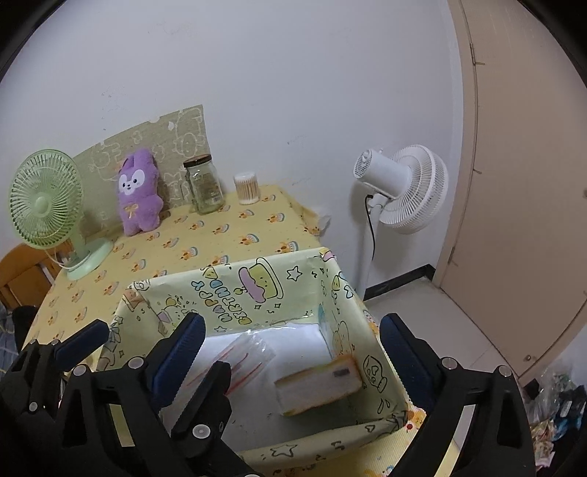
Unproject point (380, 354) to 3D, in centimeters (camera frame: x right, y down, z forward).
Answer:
(4.9, 5.6, 10.9)

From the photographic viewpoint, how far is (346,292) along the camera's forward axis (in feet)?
0.503

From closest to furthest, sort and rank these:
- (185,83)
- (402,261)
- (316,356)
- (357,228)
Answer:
(316,356) → (185,83) → (357,228) → (402,261)

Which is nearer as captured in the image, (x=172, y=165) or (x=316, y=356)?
(x=316, y=356)

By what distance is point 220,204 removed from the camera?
21.66 inches

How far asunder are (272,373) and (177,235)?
15.69 inches

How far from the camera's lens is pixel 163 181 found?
1.850 ft

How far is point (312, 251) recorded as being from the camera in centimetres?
19.8

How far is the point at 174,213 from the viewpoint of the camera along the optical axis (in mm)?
575

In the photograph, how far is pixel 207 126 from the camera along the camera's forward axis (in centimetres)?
52.5

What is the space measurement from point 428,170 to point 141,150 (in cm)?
79.1

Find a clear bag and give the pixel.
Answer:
(246,358)

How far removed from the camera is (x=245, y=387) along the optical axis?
0.183 metres

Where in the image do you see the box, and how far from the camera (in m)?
[235, 290], 0.199 m

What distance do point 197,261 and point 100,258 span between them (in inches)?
12.52

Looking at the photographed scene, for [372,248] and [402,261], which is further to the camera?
[402,261]

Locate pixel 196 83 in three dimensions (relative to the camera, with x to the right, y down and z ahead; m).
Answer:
(-0.257, -0.457, 0.444)

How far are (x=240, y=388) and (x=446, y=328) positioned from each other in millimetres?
1194

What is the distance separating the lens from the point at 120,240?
0.500 meters
